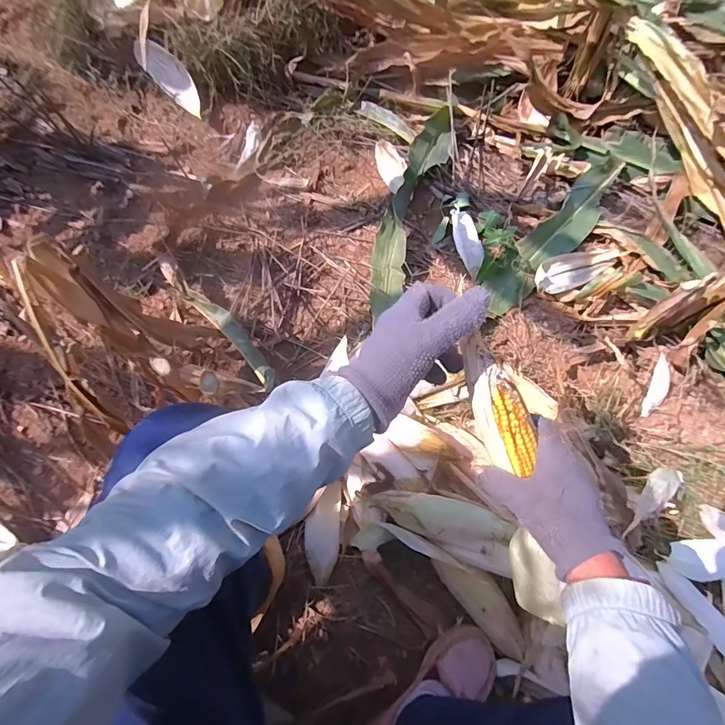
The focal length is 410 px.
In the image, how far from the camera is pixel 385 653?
1.961ft

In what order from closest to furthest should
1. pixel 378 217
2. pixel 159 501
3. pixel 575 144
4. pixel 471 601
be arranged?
pixel 159 501 < pixel 471 601 < pixel 378 217 < pixel 575 144

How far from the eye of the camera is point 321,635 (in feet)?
2.00

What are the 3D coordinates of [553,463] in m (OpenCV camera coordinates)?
(0.158, 0.084, 0.337)

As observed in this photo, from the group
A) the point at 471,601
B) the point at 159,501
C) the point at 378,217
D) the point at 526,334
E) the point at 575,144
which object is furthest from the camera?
the point at 575,144

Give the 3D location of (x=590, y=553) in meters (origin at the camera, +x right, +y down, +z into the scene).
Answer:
(0.164, 0.137, 0.293)

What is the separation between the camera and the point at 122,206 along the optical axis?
3.038 feet

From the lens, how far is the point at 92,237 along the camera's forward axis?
0.89 m

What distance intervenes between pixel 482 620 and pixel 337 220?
0.84 m

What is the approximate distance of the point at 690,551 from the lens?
62.0cm

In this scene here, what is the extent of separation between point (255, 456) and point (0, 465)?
709 millimetres

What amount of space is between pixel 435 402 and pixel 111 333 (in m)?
0.52

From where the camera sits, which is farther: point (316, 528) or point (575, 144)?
point (575, 144)

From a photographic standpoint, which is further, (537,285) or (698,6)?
(698,6)

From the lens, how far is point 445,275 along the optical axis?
93.0 centimetres

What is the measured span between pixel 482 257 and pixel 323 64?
2.433 ft

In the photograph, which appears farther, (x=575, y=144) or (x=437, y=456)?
(x=575, y=144)

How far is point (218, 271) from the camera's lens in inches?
33.92

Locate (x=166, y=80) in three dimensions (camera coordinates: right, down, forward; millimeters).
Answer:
(-473, -681, 983)

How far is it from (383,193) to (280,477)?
2.895ft

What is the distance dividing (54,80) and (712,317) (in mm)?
1644

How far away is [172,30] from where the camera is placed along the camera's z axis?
868 millimetres

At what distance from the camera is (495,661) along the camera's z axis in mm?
592
